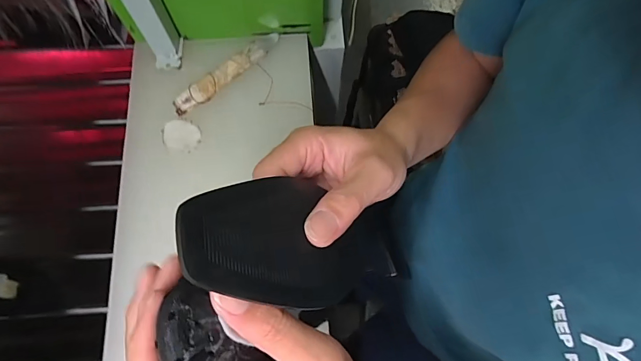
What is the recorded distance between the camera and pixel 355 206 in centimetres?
23.8

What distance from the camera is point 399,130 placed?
0.319 m

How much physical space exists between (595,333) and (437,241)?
0.546 ft

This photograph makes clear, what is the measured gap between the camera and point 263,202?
0.219 m

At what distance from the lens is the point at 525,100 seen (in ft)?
0.935

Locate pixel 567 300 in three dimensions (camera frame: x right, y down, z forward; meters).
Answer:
(0.159, 0.077, 0.252)

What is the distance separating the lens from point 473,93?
0.397m

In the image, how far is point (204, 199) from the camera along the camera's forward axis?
0.182 metres

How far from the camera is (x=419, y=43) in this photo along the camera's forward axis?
0.792m

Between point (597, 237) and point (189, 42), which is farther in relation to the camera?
point (189, 42)

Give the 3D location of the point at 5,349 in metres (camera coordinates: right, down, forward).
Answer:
(-0.373, 0.200, 0.464)

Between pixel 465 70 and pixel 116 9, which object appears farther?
pixel 116 9

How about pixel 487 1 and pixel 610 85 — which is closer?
pixel 610 85

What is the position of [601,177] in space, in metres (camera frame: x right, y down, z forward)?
(0.164, -0.002, 0.229)

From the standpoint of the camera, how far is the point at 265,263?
7.74 inches

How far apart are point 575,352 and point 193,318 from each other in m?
0.232

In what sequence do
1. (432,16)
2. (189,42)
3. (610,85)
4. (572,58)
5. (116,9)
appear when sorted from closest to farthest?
(610,85)
(572,58)
(116,9)
(189,42)
(432,16)

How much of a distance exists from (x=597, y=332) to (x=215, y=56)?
0.508 meters

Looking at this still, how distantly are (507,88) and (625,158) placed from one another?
4.47 inches

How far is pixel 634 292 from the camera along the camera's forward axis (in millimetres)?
215

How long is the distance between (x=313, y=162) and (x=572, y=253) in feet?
0.578

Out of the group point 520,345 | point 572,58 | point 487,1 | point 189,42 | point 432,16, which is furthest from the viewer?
point 432,16

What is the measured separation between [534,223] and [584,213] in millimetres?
37
